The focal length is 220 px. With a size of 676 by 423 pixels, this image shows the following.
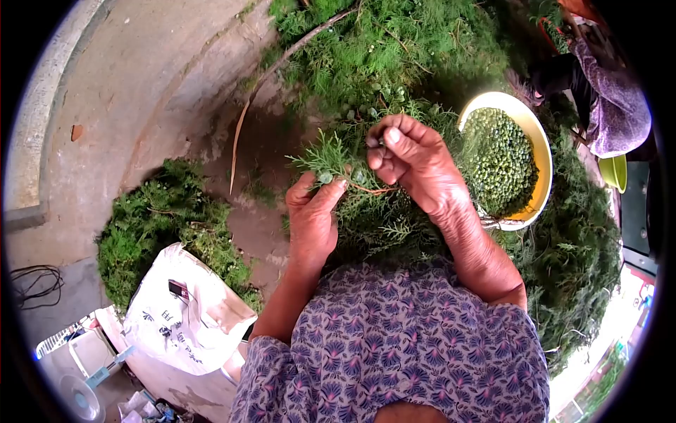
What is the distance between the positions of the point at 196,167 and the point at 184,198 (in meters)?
0.167

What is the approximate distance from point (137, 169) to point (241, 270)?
0.666 metres

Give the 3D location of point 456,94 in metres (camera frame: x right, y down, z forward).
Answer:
(0.474, -0.446, 0.651)

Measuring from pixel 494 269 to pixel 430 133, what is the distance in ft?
0.616

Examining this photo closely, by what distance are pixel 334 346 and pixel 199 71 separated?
35.28 inches

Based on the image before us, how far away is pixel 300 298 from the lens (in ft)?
0.890

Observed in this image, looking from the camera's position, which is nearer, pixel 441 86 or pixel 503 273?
pixel 503 273

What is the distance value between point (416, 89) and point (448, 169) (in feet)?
2.094

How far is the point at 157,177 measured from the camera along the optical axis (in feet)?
2.267

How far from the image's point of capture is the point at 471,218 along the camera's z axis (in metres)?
0.206

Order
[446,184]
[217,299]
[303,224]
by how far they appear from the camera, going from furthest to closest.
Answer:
[217,299] > [303,224] > [446,184]

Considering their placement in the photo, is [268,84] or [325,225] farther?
[268,84]

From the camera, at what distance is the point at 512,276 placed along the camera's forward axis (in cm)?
20.8

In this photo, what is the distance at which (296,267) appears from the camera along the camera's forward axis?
253 mm

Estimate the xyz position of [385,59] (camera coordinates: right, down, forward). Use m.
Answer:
(0.178, -0.524, 0.602)

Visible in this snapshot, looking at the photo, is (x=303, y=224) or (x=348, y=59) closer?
(x=303, y=224)

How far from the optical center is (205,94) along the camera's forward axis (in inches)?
27.75

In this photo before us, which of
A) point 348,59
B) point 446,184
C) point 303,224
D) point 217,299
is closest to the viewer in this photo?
point 446,184

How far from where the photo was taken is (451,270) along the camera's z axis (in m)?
0.289

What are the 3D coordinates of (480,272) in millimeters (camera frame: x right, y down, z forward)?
(189, 80, 224)

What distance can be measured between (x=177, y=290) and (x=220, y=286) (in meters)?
0.207

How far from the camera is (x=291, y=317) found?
27.1 cm

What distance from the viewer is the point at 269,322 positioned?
0.278m
